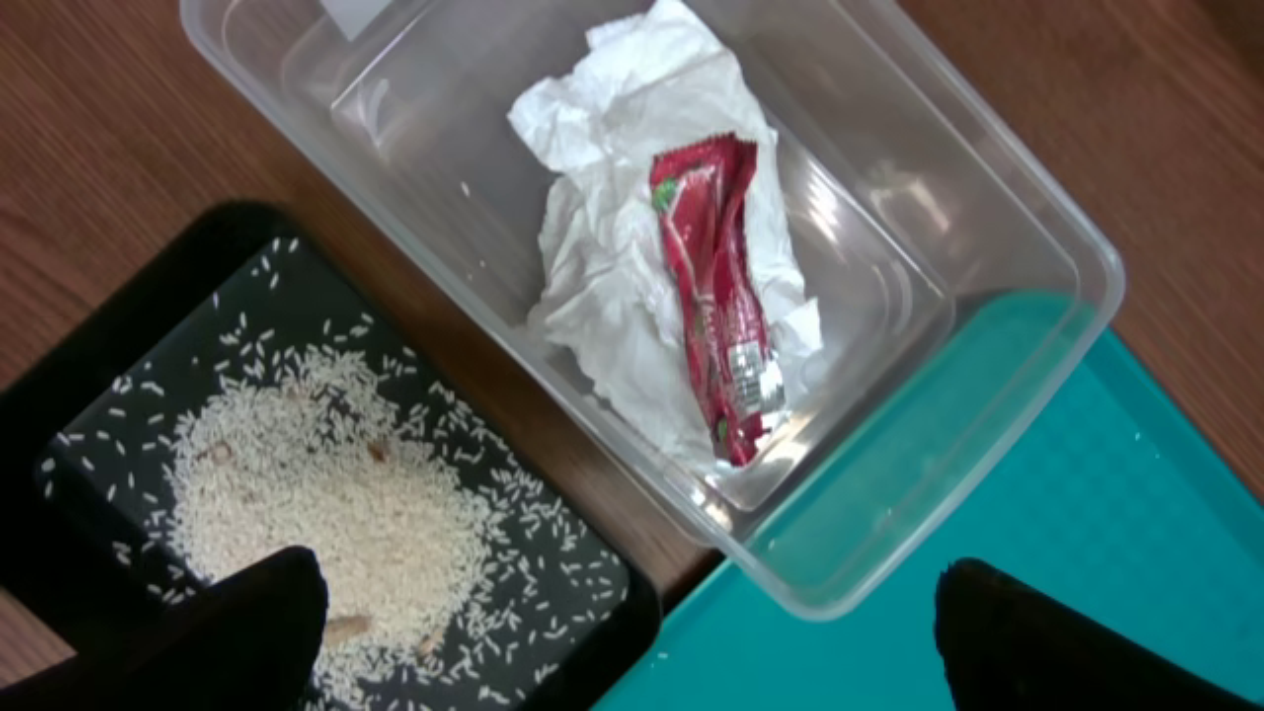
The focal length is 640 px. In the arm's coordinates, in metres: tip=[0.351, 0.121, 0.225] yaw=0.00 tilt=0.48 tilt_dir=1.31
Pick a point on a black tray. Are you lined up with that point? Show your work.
Black tray: pixel (239, 265)
Where the gripper would land: (571, 429)
Offset right in the image ≈ -0.159 m
Offset up in the image ≈ 0.079 m
Image right, in the arm's axes = (cos(yaw), sin(yaw)) = (cos(0.00), sin(0.00)) = (1.000, 0.000)
Image up, in the arm's axes = (-sin(yaw), cos(yaw)) = (0.000, 1.000)
Move = offset right · image right + offset up · image up = -0.159 · (1.000, 0.000) + 0.079 · (0.000, 1.000) = (-0.159, 0.079) m
Goal = tip + move = (0.351, 0.121) + (-0.159, 0.079) = (0.192, 0.200) m
Length of the move = √((-0.159)² + 0.079²) = 0.178 m
Lined up (within 0.02 m)? 0.178 ≥ 0.02, so no
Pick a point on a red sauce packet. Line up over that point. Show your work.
Red sauce packet: pixel (704, 170)
Where the gripper would land: (571, 429)
Offset right in the image ≈ 0.053 m
Offset up in the image ≈ 0.115 m
Image right, in the arm's axes = (cos(yaw), sin(yaw)) = (cos(0.00), sin(0.00)) = (1.000, 0.000)
Image up, in the arm's axes = (-sin(yaw), cos(yaw)) = (0.000, 1.000)
Move = offset right · image right + offset up · image up = 0.053 · (1.000, 0.000) + 0.115 · (0.000, 1.000) = (0.053, 0.115) m
Goal = tip + move = (0.351, 0.121) + (0.053, 0.115) = (0.404, 0.236) m
Length of the move = √(0.053² + 0.115²) = 0.127 m
Already lined up (within 0.02 m)? 0.127 ≥ 0.02, so no
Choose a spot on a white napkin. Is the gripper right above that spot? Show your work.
White napkin: pixel (652, 95)
Where the gripper would land: (571, 429)
Offset right in the image ≈ 0.033 m
Offset up in the image ≈ 0.154 m
Image right, in the arm's axes = (cos(yaw), sin(yaw)) = (cos(0.00), sin(0.00)) = (1.000, 0.000)
Image up, in the arm's axes = (-sin(yaw), cos(yaw)) = (0.000, 1.000)
Move = offset right · image right + offset up · image up = 0.033 · (1.000, 0.000) + 0.154 · (0.000, 1.000) = (0.033, 0.154) m
Goal = tip + move = (0.351, 0.121) + (0.033, 0.154) = (0.384, 0.275) m
Length of the move = √(0.033² + 0.154²) = 0.157 m
Lined up (within 0.02 m)? 0.157 ≥ 0.02, so no
